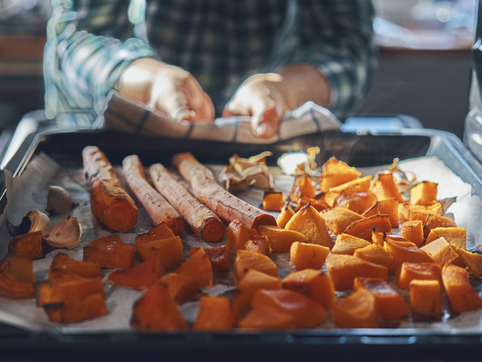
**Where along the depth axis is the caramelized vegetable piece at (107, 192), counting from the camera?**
About 68.5 cm

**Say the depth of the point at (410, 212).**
About 69.2 cm

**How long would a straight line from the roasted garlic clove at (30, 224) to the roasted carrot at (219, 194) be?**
About 14.0 cm

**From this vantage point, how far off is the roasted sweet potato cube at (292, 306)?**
About 54.0 cm

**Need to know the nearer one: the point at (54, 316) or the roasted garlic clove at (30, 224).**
The point at (54, 316)

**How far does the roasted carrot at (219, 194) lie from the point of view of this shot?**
About 70.6 cm

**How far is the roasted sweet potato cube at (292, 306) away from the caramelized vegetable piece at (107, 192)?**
About 19.9 cm

